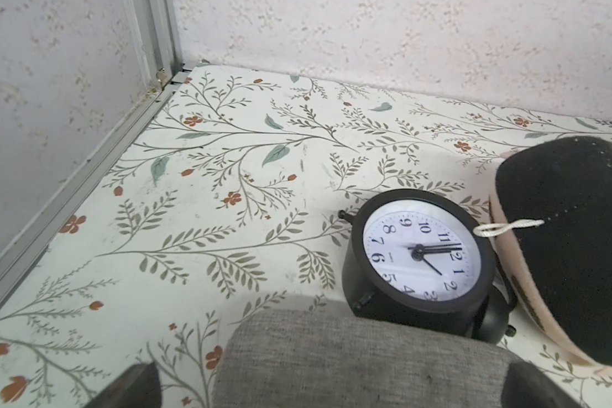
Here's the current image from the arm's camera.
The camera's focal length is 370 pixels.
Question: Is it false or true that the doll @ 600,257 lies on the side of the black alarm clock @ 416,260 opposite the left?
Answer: True

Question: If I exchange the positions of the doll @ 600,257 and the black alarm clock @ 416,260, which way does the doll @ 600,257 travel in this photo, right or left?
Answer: Left

